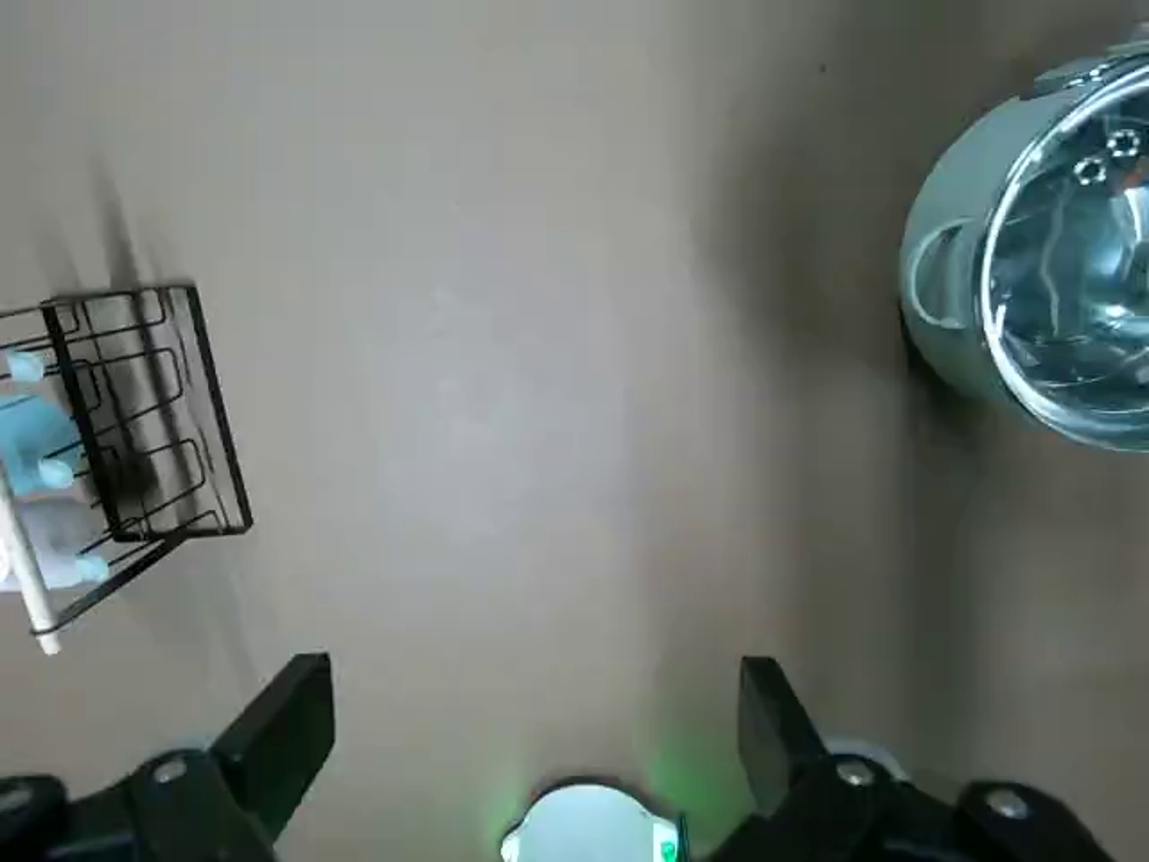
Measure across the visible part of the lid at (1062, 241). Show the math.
True size ~ 19.8 cm
Endpoints: (1062, 117), (1062, 431)
Apparent size = 431 - 117 = 314 px
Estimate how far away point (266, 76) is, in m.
0.54
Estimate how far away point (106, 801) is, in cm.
9.5
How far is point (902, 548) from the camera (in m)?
0.63
